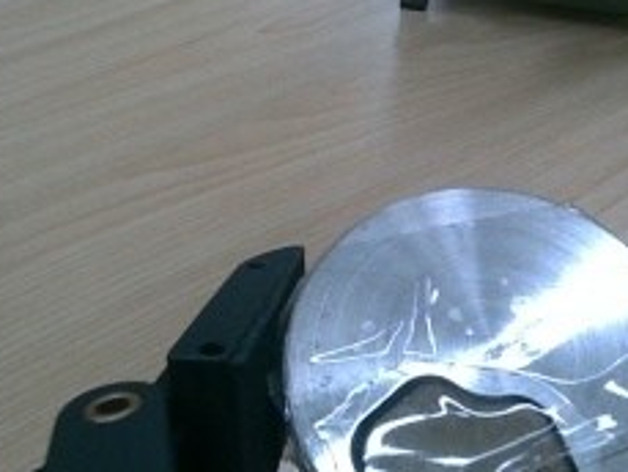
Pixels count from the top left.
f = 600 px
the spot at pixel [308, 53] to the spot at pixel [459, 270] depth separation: 27.4 centimetres
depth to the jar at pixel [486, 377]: 7.6 centimetres
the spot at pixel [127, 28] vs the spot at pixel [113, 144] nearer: the spot at pixel [113, 144]
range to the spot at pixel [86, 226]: 29.8 centimetres
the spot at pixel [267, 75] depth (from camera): 35.2 centimetres
